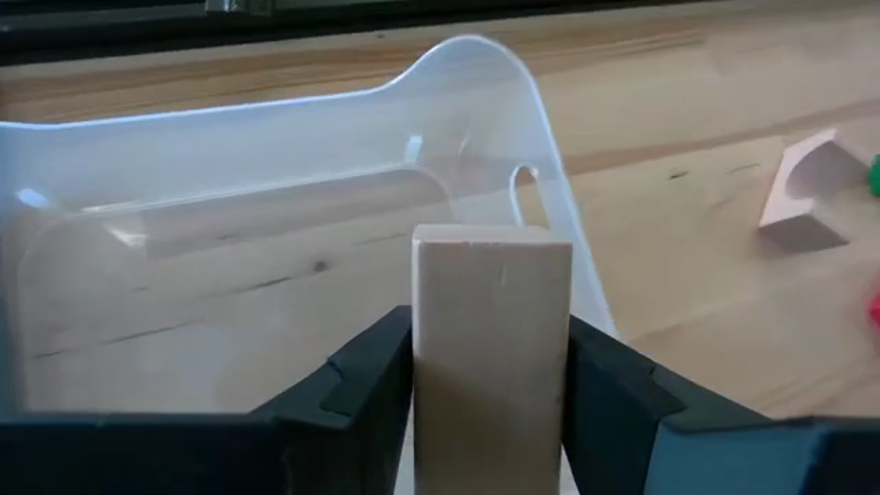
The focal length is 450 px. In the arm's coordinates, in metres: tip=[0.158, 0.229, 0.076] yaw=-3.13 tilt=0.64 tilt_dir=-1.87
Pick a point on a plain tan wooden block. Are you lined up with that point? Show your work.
Plain tan wooden block: at (491, 343)
Spot straight below the gripper: (484, 329)
Error right in the picture ≈ -0.006 m
Error up in the picture ≈ -0.005 m
Picture right, in the arm's axes = (cos(yaw), sin(yaw)) = (cos(-3.13), sin(-3.13)) = (-1.000, -0.012)
Picture up, in the arm's axes = (-sin(yaw), cos(yaw)) = (0.012, -1.000)
Move = error right × picture right + error up × picture up = -0.006 × (-1.000, -0.012) + (-0.005) × (0.012, -1.000) = (0.006, 0.005) m
Target = tip + move = (0.158, 0.229) + (0.006, 0.005) = (0.164, 0.234) m
Distance to move = √(0.006² + 0.005²) = 0.008 m
Lined up (within 0.02 m)? 0.008 < 0.02, so yes
